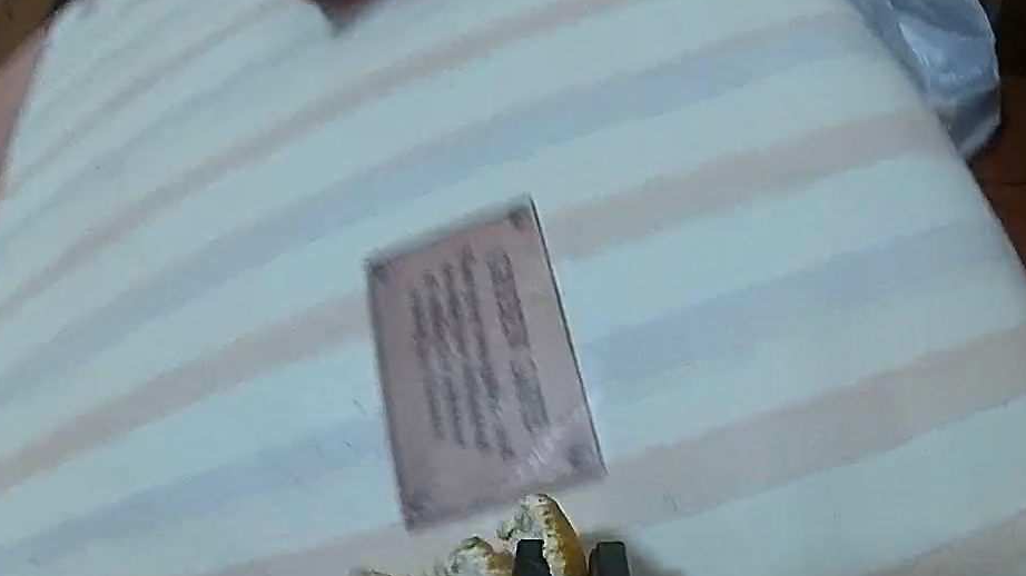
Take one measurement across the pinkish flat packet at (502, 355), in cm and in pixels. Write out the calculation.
Physical span ≈ 5.0 cm
Edge pixels: (379, 388), (570, 337)
Span in pixels = √((570 − 379)² + (388 − 337)²) = 198 px
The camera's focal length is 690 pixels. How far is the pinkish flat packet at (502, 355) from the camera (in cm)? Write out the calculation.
Distance from the camera = focal length × physical span / span in pixels = 690 × 5.0 / 198 = 17.4 cm
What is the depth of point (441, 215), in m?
0.179
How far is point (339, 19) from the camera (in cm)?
21.9
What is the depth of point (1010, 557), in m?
0.122
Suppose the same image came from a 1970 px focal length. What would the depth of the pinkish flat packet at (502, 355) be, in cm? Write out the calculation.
Distance from the camera = focal length × physical span / span in pixels = 1970 × 5.0 / 198 = 49.7 cm
